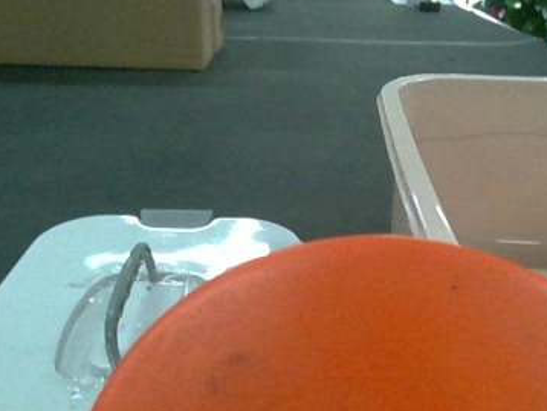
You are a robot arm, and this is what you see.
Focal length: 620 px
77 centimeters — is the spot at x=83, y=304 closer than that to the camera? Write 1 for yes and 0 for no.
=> 1
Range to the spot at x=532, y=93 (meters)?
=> Close to 0.476 meters.
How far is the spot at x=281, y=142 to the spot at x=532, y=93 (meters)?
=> It's about 0.393 meters.
